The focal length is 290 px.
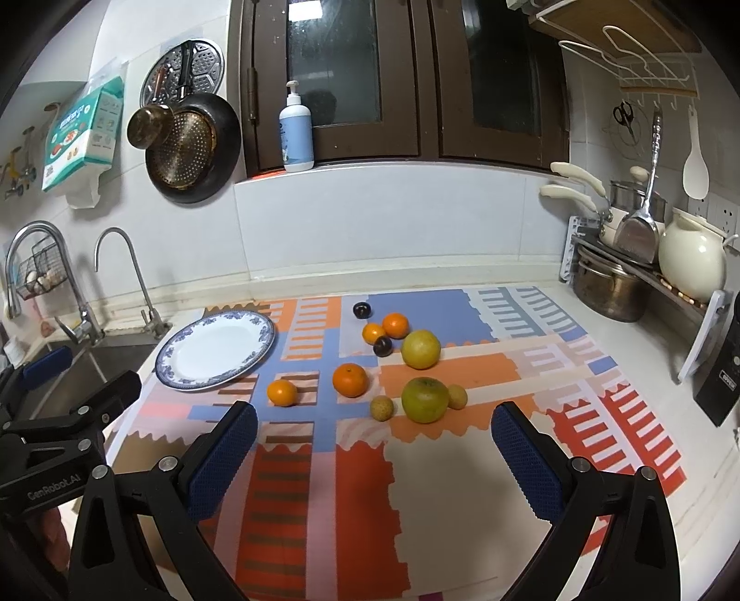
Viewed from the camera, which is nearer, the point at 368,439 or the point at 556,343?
the point at 368,439

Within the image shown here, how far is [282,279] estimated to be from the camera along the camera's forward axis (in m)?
0.548

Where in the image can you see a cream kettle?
[691, 259]

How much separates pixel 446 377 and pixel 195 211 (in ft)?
1.808

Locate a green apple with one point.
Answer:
(424, 400)

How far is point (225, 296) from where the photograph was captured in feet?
1.808

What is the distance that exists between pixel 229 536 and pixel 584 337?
0.549m

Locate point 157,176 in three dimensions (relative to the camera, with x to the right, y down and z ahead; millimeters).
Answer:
(-418, -274, 380)

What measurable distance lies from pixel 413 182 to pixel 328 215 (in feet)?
0.556

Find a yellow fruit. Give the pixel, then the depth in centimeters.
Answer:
(420, 349), 34.5 centimeters

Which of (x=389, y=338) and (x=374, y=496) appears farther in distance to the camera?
(x=389, y=338)

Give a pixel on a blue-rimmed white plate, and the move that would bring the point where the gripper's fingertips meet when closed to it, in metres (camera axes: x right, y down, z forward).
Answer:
(259,323), offset (-0.199, -0.027, 0.334)

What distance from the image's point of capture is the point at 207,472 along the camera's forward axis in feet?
0.214

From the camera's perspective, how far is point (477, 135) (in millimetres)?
490

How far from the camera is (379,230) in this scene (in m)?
0.529

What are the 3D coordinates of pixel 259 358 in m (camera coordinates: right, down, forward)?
(-0.161, 0.057, 0.374)

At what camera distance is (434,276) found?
0.567 m

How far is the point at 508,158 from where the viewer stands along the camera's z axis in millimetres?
518

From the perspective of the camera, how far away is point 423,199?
50.1 cm

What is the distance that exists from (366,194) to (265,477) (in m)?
0.470
